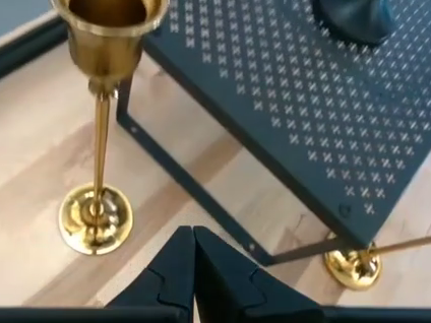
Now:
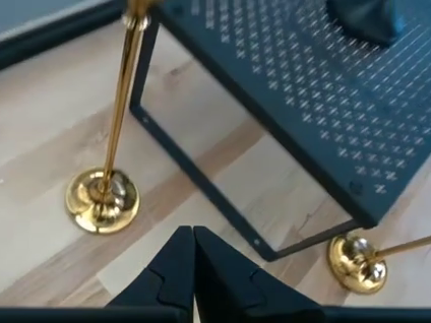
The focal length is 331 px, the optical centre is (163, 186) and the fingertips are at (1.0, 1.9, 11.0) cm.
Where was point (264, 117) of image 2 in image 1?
[250, 142]
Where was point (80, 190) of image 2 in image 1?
[73, 208]
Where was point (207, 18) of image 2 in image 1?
[187, 35]
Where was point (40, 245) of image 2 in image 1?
[37, 270]
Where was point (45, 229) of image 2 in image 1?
[41, 253]
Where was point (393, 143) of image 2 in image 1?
[383, 156]
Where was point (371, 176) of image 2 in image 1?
[360, 196]
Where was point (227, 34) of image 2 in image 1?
[208, 52]
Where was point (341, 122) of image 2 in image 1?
[328, 139]
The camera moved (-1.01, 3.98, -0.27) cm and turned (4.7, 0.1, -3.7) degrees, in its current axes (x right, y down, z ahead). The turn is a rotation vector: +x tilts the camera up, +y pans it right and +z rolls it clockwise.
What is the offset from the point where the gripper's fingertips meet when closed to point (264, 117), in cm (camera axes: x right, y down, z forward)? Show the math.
Match in image 1: (250, 142)
Lens distortion: small
Without the rotation = (250, 142) rotated by (-4.7, -0.1, 3.7) degrees = (251, 175)
Parallax in y = 175 − 117 = 58 px
Pixels from centre = 175 − 186 = -11 px
Depth = (focal length × move down − pixels from centre × move ahead) ÷ parallax = (331 × 3.98 − (-11) × (-0.27)) ÷ 58 = (1317.38 − 2.97) ÷ 58 = 1314.41 ÷ 58 = 22.7 cm
Right of the camera = (x − centre x) × depth ÷ focal length = (264 − 163) × 22.7 ÷ 331 = 6.9 cm
Down from the camera = (y − centre y) × depth ÷ focal length = (117 − 186) × 22.7 ÷ 331 = -4.7 cm
From the fingertips = (right, down, depth) − fingertips = (6.9, -4.7, 22.7) − (1.0, 1.9, 11.0) = (5.9, -6.6, 11.7) cm
Between the fingers? no
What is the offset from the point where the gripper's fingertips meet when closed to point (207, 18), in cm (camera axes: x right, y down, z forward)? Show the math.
Match in image 1: (187, 35)
Lens distortion: small
Without the rotation = (187, 35) rotated by (-4.7, -0.1, 3.7) degrees = (194, 68)
Parallax in y = 68 − 18 = 50 px
Pixels from centre = 68 − 186 = -118 px
Depth = (focal length × move down − pixels from centre × move ahead) ÷ parallax = (331 × 3.98 − (-118) × (-0.27)) ÷ 50 = (1317.38 − 31.86) ÷ 50 = 1285.52 ÷ 50 = 25.7 cm
Right of the camera = (x − centre x) × depth ÷ focal length = (207 − 163) × 25.7 ÷ 331 = 3.4 cm
Down from the camera = (y − centre y) × depth ÷ focal length = (18 − 186) × 25.7 ÷ 331 = -13.0 cm
From the fingertips = (right, down, depth) − fingertips = (3.4, -13.0, 25.7) − (1.0, 1.9, 11.0) = (2.4, -14.9, 14.7) cm
Between the fingers? no
